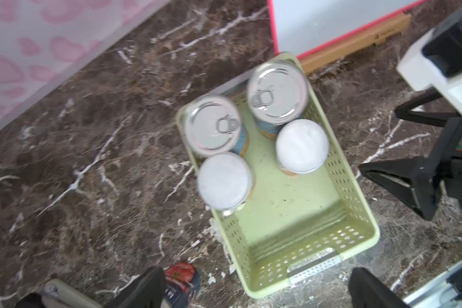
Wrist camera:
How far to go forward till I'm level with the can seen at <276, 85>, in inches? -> About 8.8 inches along the axis.
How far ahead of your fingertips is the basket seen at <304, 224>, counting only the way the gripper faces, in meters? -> Estimated 0.216 meters.
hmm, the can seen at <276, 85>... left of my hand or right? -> It's right for the can seen at <276, 85>.
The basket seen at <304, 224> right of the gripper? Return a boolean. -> True
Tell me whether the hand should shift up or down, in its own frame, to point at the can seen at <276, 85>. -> It's up.
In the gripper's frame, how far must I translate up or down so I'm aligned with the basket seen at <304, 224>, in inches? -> You'd move 6.5 inches down.
